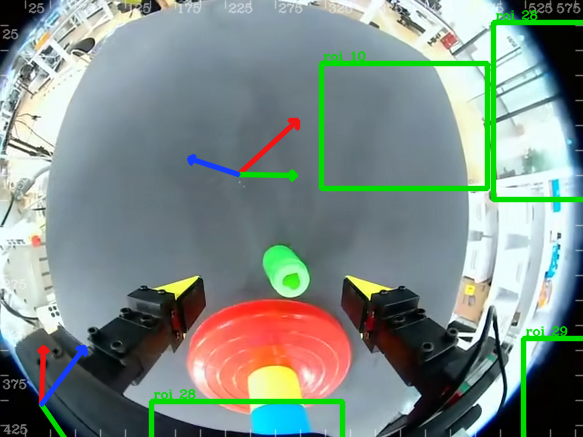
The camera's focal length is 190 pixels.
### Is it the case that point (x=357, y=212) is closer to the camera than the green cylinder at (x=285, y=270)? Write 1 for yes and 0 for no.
0

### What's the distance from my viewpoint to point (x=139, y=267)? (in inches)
around 5.7 inches

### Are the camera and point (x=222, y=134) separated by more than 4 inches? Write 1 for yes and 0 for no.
1

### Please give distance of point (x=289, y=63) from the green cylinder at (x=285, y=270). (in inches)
around 8.2 inches

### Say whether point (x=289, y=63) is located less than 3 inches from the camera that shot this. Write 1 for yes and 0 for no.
0

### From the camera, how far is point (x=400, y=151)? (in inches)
around 7.1 inches

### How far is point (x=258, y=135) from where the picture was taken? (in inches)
around 6.3 inches

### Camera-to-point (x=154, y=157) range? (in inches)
around 5.8 inches

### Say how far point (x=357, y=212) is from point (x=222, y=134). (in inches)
around 5.6 inches

